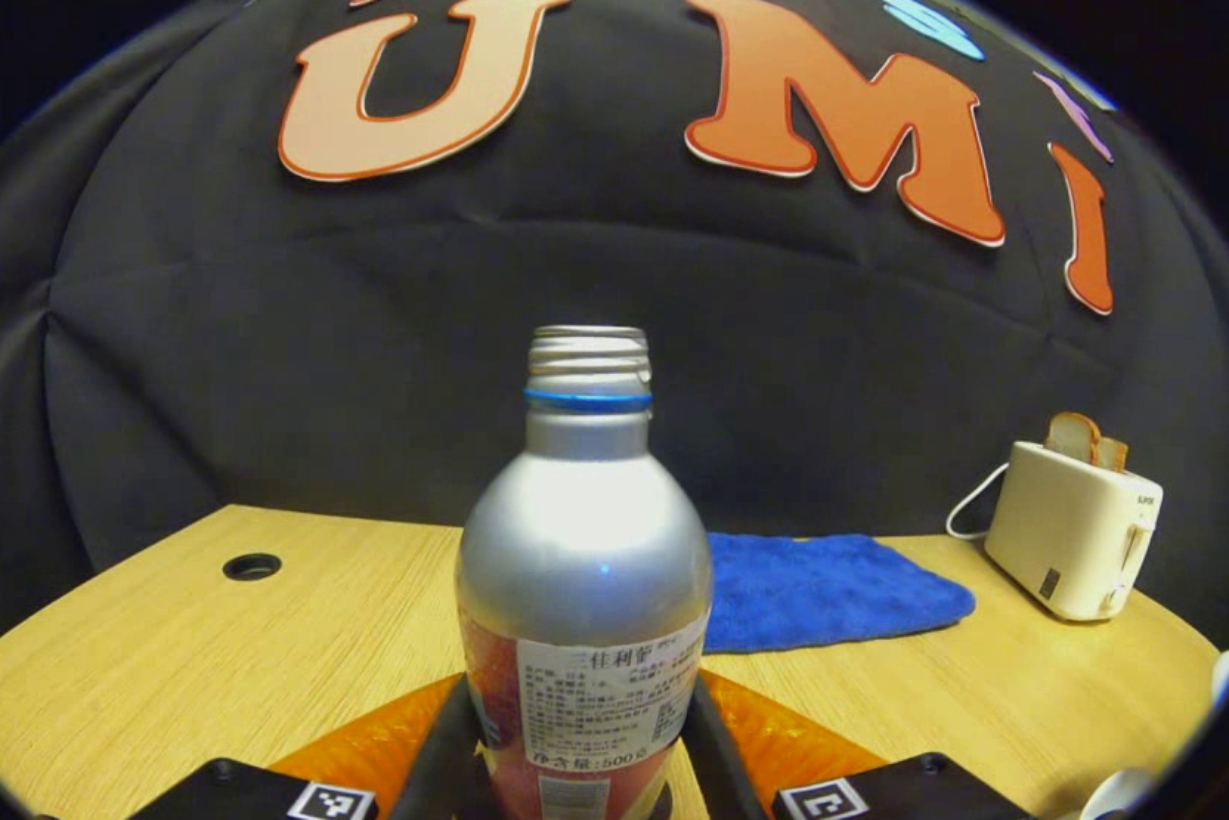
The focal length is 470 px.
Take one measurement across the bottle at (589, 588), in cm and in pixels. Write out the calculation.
True size ~ 5.3 cm
Edges: (457, 588), (711, 588)
Apparent size = 711 - 457 = 254 px
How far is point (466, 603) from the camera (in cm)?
9.6
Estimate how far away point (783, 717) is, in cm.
9.8
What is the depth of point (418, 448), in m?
0.407
